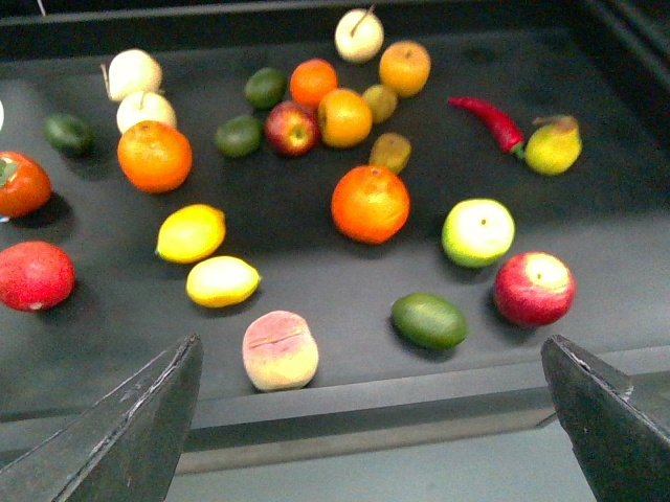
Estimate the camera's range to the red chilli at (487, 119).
64.4 centimetres
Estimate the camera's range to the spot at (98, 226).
54.0 centimetres
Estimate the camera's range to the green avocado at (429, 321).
41.4 centimetres
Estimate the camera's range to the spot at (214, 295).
44.5 centimetres
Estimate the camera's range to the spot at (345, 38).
70.1 centimetres
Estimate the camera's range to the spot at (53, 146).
59.8 centimetres
